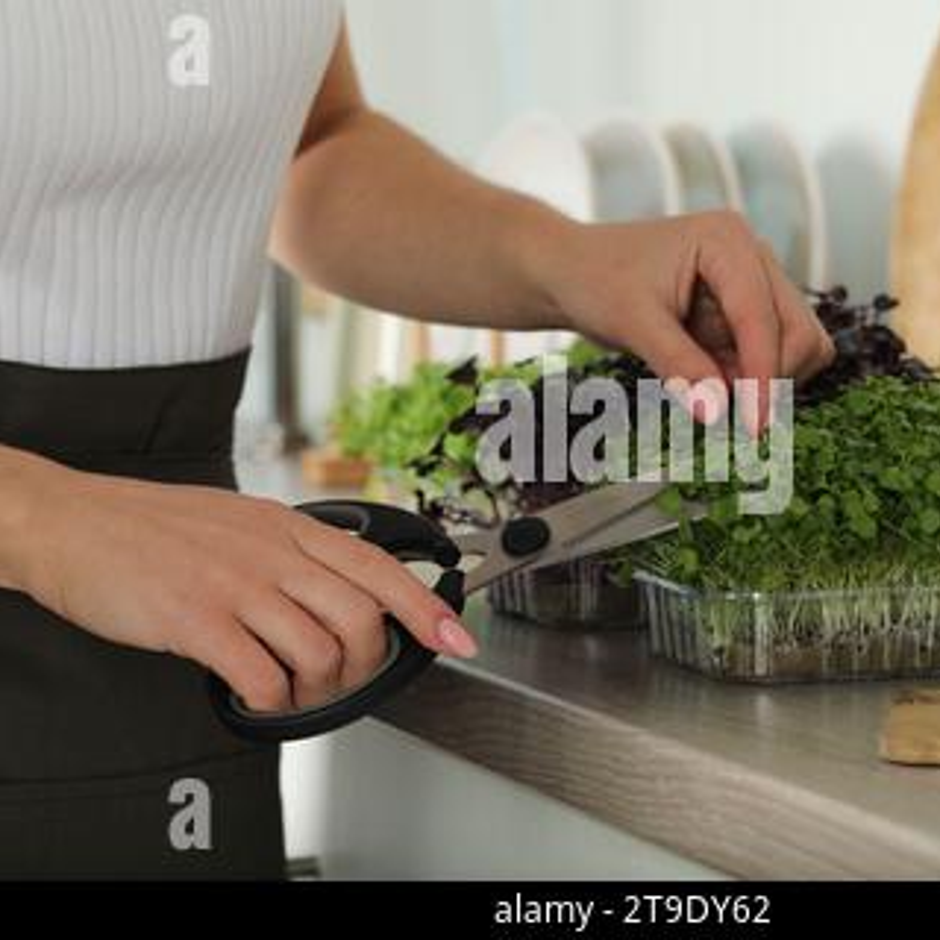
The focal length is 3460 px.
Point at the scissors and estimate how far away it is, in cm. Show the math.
Position in the image: (456, 583)
Opposite edges: (221, 718), (662, 483)
Span in pixels = sqrt((662 - 221)^2 + (718 - 483)^2) = 500 px
Real span: about 17.3 cm
Depth = focal length * real span / span in pixels = 3460 * 17.3 / 500 = 119.7 cm
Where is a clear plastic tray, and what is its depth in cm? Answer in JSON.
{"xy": [903, 633], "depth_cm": 122.4}
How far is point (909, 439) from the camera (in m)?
1.21
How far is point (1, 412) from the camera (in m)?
1.23
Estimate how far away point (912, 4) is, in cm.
173.8
